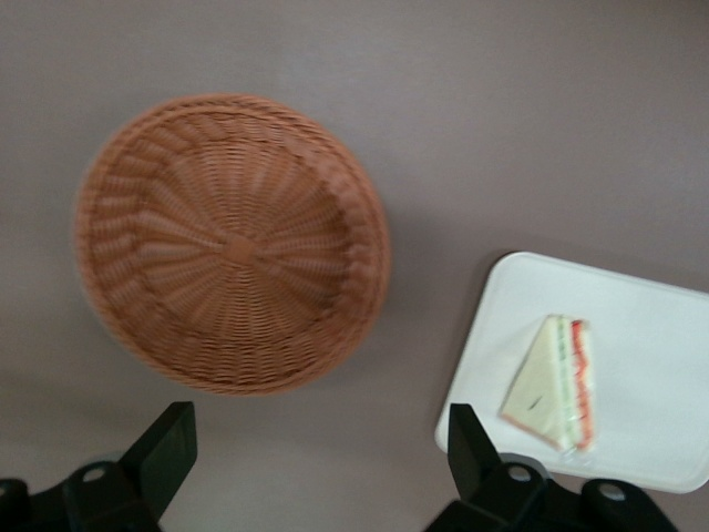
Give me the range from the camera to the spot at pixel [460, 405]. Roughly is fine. 5 inches or so.
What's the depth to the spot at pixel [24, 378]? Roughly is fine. Roughly 19 inches from the viewpoint.
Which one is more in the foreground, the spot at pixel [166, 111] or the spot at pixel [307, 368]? That's the spot at pixel [166, 111].
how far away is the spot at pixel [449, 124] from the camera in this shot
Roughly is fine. Maybe 17 inches.
